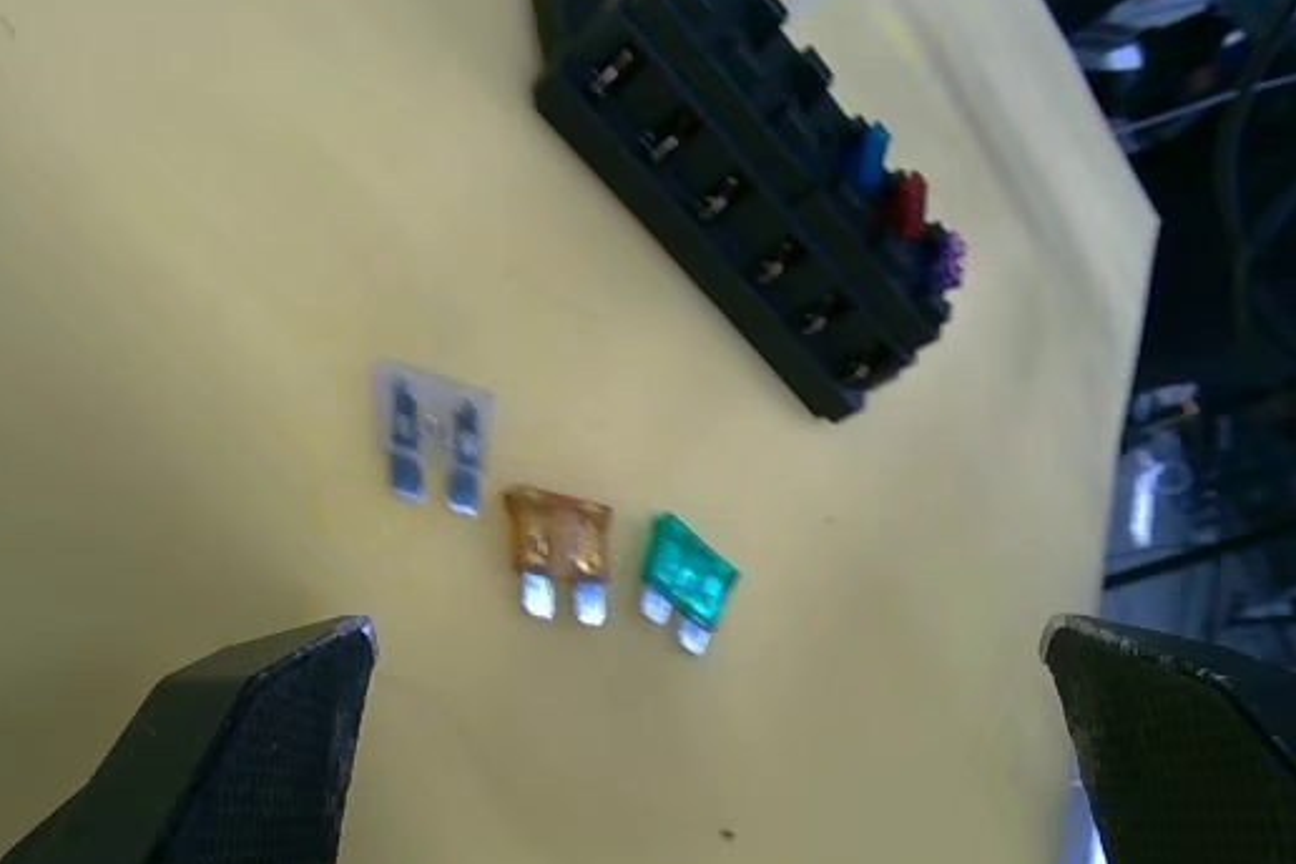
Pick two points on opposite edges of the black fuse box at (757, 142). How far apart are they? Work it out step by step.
Physical size ~ 4.7 cm
Opposite edges: (656, 235), (830, 76)
Size in pixels = sqrt((830 - 656)**2 + (235 - 76)**2) = 236 px
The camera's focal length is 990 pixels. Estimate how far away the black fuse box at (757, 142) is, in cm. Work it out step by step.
Depth = focal length * physical size / size in pixels = 990 * 4.7 / 236 = 19.7 cm
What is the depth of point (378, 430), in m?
0.13
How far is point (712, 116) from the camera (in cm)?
18.8
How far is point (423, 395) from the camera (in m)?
0.14
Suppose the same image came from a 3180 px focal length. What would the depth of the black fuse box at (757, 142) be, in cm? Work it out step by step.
Depth = focal length * physical size / size in pixels = 3180 * 4.7 / 236 = 63.3 cm
